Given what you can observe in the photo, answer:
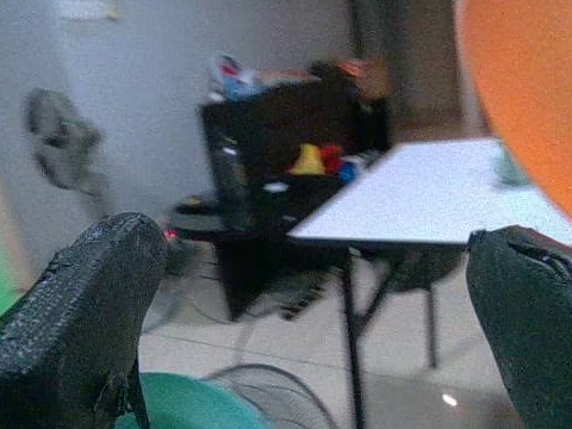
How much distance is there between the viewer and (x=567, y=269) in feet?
0.237

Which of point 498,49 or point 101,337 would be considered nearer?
point 101,337

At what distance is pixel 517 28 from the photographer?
22.5 cm

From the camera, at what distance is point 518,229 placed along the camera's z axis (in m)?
0.087

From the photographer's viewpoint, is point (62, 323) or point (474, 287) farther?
point (474, 287)

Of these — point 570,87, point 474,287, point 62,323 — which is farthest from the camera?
point 570,87

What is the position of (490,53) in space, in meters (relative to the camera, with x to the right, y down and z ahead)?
(0.096, -0.076, 0.227)

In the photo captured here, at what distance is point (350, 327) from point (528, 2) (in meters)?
0.694

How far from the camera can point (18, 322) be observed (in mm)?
61

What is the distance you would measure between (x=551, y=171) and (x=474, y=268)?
0.143 meters

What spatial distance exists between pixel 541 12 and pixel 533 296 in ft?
0.642

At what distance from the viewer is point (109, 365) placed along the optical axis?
0.074 metres

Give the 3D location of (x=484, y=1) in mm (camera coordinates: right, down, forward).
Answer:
(92, -99, 224)

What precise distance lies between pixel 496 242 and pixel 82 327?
68 mm

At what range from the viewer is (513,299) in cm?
8.4

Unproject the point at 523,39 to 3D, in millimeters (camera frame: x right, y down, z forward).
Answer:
(110, -81, 225)

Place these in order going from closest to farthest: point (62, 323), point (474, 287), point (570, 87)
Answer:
point (62, 323), point (474, 287), point (570, 87)

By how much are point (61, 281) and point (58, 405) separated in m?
0.016

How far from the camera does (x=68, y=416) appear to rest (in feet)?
0.213

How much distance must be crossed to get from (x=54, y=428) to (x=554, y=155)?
0.220 meters

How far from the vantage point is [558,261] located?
0.074 m

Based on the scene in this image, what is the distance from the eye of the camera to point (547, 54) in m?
0.223

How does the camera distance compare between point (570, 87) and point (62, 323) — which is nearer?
point (62, 323)
